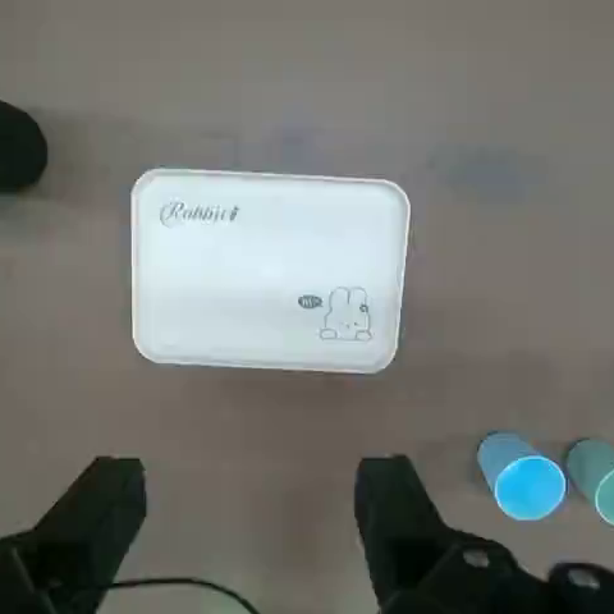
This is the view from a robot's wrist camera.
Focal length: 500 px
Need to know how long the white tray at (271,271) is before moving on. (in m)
0.312

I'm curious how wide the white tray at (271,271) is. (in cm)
22.3

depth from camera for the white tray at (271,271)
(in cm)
56.6

